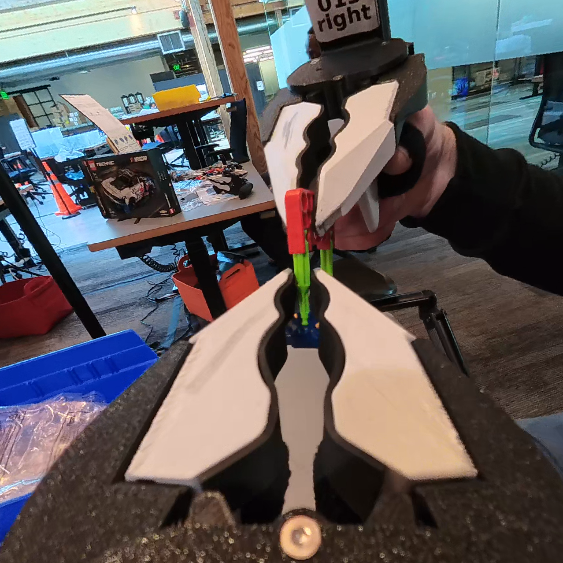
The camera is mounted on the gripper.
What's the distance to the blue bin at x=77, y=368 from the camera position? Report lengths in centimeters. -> I'd estimate 46.3 centimeters.
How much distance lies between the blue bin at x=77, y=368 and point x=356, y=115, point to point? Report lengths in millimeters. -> About 454 millimeters, straight-line.
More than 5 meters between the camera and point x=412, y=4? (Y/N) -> N
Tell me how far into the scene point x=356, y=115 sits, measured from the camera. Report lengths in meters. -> About 0.175 meters from the camera.
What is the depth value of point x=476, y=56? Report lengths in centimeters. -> I'd say 224.8 centimeters.
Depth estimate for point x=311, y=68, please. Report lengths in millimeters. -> I'd say 227 millimeters.
